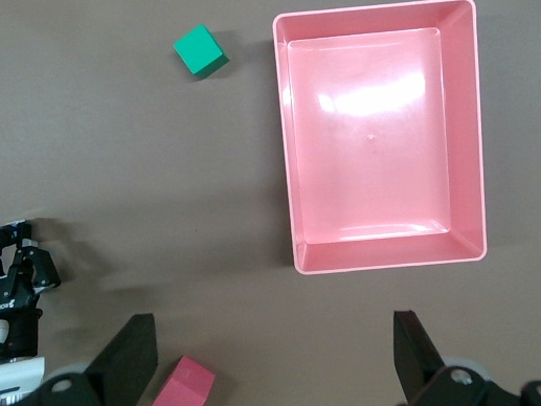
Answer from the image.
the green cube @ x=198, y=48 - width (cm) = 5
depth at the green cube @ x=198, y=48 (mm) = 532
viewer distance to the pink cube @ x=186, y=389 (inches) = 23
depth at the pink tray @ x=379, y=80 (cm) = 57
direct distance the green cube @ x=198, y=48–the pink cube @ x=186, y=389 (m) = 0.48
